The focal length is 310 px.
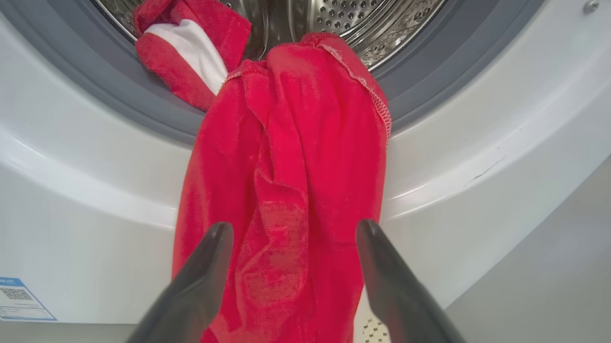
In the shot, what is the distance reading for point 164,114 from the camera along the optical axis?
215 millimetres

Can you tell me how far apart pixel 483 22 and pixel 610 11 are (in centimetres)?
7.8

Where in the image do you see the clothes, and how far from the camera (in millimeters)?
(280, 211), 182 millimeters

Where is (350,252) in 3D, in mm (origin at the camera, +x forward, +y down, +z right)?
(204, 54, 30)

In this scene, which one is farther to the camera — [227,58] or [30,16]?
[227,58]

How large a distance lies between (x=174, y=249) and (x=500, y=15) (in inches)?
9.66

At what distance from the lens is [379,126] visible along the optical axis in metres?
0.20

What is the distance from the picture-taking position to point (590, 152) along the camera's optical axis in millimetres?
239

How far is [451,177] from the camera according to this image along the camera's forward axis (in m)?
0.25

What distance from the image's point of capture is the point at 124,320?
14.31 inches

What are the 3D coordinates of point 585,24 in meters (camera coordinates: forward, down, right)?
(0.192, -0.088, 0.168)

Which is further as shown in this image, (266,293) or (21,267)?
(21,267)

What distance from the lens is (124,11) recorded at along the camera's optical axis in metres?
0.25

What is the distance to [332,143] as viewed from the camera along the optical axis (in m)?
0.20

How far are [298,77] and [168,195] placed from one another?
144 millimetres

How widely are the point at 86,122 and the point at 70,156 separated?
34 mm

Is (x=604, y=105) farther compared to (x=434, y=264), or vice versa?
(x=434, y=264)

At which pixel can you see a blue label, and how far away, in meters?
(4, 298), 0.311 meters

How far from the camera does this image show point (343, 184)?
0.656 feet
